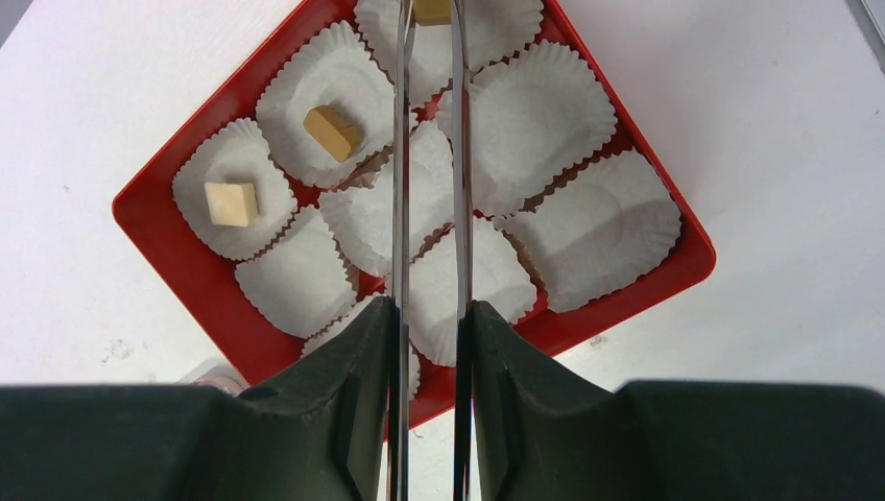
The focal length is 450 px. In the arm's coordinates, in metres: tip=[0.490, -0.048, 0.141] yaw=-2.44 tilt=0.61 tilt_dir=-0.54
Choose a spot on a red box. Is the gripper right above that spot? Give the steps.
Red box: pixel (259, 349)
Going straight down, the gripper lands at: (479, 221)
Offset right in the picture ≈ -0.128 m
Offset up in the picture ≈ -0.077 m
Picture right, in the arm's axes = (cos(yaw), sin(yaw)) = (cos(-2.44), sin(-2.44)) = (-0.764, -0.645)
Picture up, in the arm's axes = (-sin(yaw), cos(yaw)) = (0.645, -0.764)
Move = offset right × picture right + offset up × picture up = -0.128 × (-0.764, -0.645) + (-0.077) × (0.645, -0.764) = (0.048, 0.141) m
Target = tip + move = (0.490, -0.048) + (0.048, 0.141) = (0.538, 0.093) m
Distance to move = √(0.048² + 0.141²) = 0.149 m
Lined up (within 0.02 m)? 0.149 ≥ 0.02, so no
